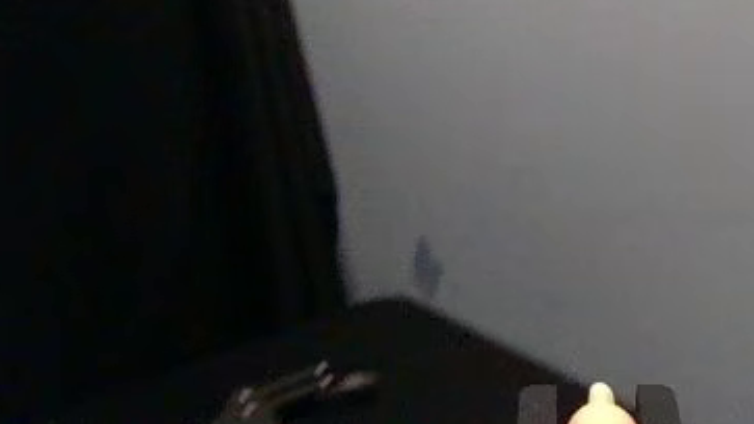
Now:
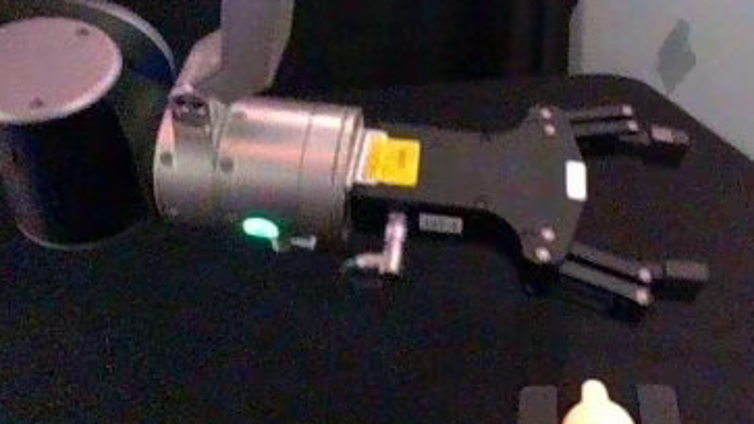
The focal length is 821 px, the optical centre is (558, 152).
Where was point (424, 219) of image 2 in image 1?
out of view
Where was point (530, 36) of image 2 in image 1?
[299, 282]
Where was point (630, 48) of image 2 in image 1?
[389, 271]
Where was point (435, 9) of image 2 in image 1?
[199, 282]
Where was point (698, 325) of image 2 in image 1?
out of view
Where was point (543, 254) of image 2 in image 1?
out of view
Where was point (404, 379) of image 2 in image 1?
out of view
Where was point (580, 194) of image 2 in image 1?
out of view
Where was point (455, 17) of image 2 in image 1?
[223, 284]
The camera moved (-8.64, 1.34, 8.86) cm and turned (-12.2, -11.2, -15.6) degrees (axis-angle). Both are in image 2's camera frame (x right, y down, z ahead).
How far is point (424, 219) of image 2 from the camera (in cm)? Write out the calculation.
Match in image 1: out of view, so can't triangulate
Estimated depth ≈ 33.3 cm
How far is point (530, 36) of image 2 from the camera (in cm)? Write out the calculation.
Match in image 1: (299, 282)
Lens distortion: small
With the camera's turn undone = (299, 282) rotated by (12.2, 11.2, 15.6) degrees = (466, 56)
Disparity in x = 466 - 530 = -64 px
Pixels from centre = 466 - 558 = -92 px
Depth = (focal length · move right - pixels from centre · move ahead) / disparity = (821 · (-8.64) - (-92) · 8.86) / (-64) = (-7093.44 - (-815.12)) / (-64) = -6278.32 / (-64) = 98.1 cm
